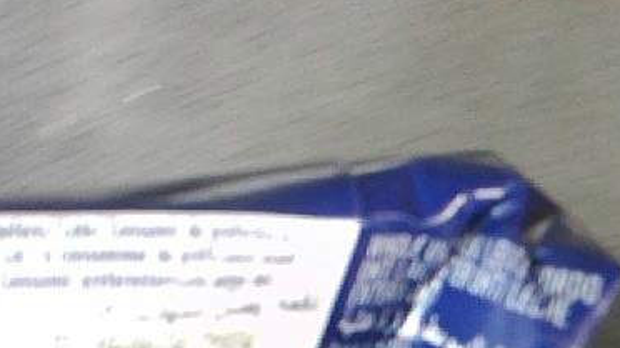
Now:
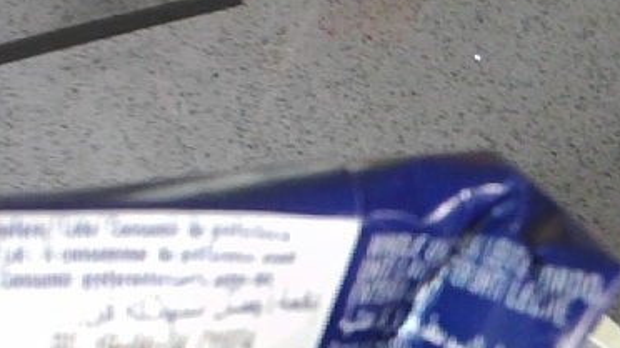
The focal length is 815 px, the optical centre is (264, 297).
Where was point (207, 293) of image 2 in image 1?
moved
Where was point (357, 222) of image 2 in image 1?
moved
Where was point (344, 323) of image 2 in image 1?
moved
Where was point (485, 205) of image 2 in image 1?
on the gripper
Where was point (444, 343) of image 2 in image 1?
moved
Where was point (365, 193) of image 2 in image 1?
on the gripper
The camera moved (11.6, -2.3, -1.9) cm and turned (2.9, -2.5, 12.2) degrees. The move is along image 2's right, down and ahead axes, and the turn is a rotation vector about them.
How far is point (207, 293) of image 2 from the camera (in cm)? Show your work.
Same point in image 1: it moved, so can't triangulate
Estimated depth ≈ 6.7 cm
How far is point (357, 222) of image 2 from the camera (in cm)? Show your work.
Same point in image 1: it moved, so can't triangulate
Estimated depth ≈ 6.9 cm
